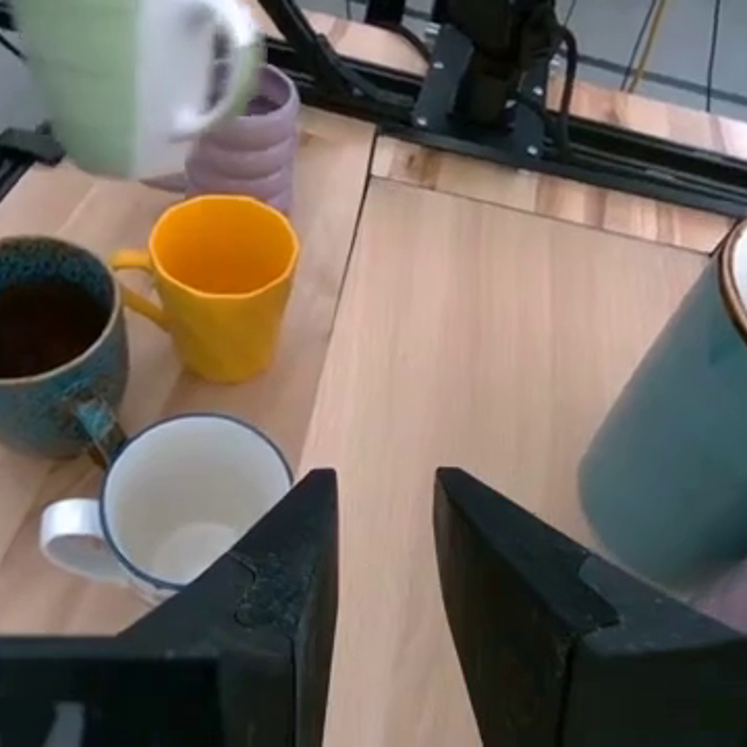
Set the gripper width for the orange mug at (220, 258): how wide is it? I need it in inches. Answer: 4.1 inches
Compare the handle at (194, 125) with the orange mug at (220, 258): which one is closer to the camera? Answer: The handle
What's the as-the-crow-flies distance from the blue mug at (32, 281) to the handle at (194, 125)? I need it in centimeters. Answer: 15.1 centimeters
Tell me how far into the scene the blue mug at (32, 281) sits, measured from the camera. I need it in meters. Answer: 0.382 meters
